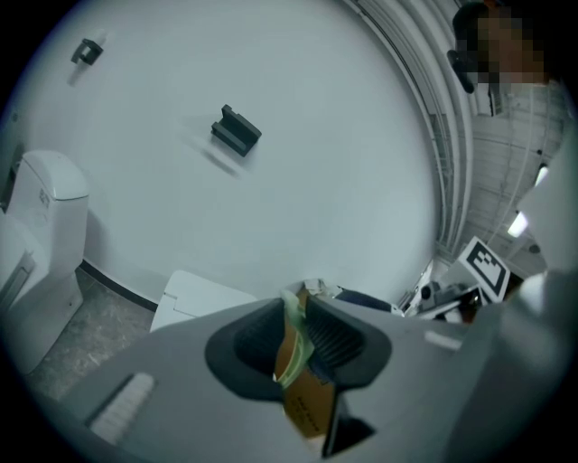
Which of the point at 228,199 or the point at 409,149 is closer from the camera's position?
the point at 228,199

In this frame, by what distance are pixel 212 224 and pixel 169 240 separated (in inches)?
9.01

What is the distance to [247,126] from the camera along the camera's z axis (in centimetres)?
39.3

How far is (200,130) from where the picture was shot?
403 millimetres

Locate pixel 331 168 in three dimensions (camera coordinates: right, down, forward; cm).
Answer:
(20.4, -33.4, 66.3)

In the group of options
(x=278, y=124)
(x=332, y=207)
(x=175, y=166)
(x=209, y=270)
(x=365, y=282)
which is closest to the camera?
(x=175, y=166)

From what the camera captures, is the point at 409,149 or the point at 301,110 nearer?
the point at 301,110

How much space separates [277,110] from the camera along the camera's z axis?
1.548 ft

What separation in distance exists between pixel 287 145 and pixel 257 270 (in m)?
0.66

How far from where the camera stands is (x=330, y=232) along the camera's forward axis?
813 mm

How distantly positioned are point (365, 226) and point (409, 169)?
2.454ft

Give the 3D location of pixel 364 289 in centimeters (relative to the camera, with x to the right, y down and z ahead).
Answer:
(76.3, 62.2, 129.4)

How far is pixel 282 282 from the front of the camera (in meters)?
0.83

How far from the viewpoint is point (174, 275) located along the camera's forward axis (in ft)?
1.36

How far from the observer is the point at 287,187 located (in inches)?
24.47

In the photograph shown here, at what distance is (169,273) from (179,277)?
9.06 inches

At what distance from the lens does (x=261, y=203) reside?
60.7 cm
